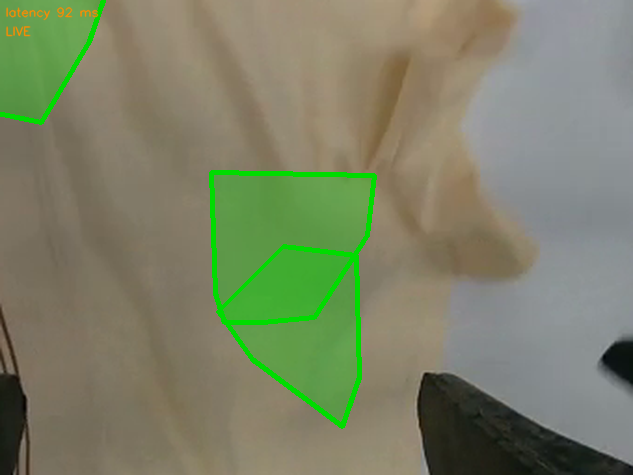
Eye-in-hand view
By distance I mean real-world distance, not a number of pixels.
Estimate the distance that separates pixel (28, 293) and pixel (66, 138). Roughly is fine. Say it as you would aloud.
fifty-two millimetres
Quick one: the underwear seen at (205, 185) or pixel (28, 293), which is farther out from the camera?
the underwear seen at (205, 185)
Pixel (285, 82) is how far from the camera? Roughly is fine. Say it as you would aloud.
two hundred eighty-five millimetres
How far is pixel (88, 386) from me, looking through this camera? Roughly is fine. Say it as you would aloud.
two hundred fifty-one millimetres
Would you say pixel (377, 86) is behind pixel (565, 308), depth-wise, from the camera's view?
no
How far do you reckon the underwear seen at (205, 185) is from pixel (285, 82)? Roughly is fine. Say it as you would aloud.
fifty-two millimetres
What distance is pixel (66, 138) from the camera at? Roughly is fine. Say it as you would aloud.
two hundred thirty-three millimetres
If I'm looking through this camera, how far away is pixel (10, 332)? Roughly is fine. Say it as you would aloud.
two hundred thirty millimetres
